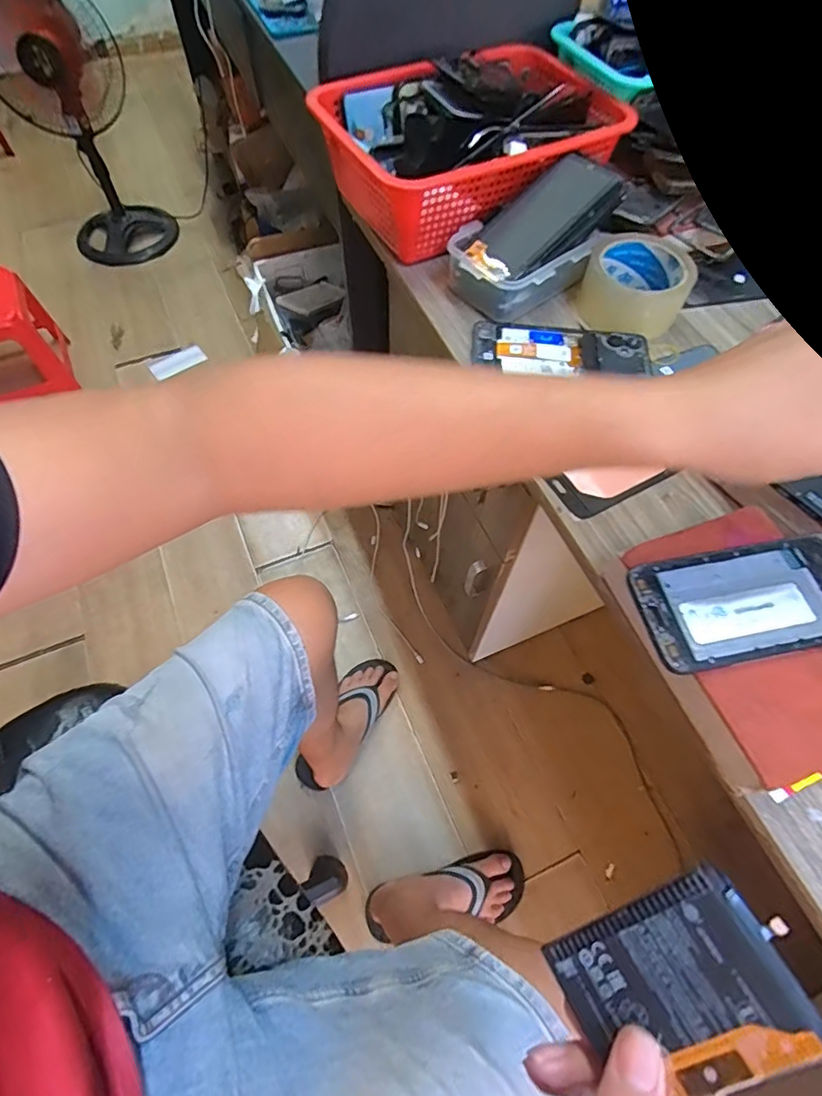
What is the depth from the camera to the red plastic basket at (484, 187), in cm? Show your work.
Edge pixels: (345, 203), (578, 73)
Actual size across the view ≈ 28.4 cm
Size in the image = sqrt((578 - 345)^2 + (203 - 73)^2) = 267 px
Focal length ≈ 530 px
Distance = focal length * actual size / size in the image = 530 * 28.4 / 267 = 56.4 cm
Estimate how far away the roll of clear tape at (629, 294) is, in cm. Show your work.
Edge pixels: (579, 286), (694, 285)
Actual size across the view ≈ 11.4 cm
Size in the image = sqrt((694 - 579)^2 + (286 - 285)^2) = 115 px
Distance = focal length * actual size / size in the image = 530 * 11.4 / 115 = 52.5 cm
